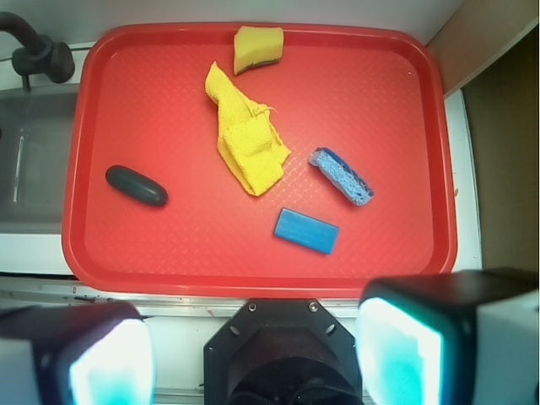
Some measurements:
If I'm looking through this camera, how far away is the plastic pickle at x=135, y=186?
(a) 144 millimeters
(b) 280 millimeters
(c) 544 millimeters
(b) 280 millimeters
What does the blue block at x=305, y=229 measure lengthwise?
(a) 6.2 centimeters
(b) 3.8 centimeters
(a) 6.2 centimeters
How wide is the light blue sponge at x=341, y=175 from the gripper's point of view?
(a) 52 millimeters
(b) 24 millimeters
(b) 24 millimeters
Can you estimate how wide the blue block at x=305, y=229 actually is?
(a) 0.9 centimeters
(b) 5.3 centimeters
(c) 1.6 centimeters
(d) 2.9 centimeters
(d) 2.9 centimeters
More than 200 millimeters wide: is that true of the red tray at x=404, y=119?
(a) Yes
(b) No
(a) Yes
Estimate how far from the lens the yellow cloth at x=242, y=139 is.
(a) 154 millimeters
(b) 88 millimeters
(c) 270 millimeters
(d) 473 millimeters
(c) 270 millimeters
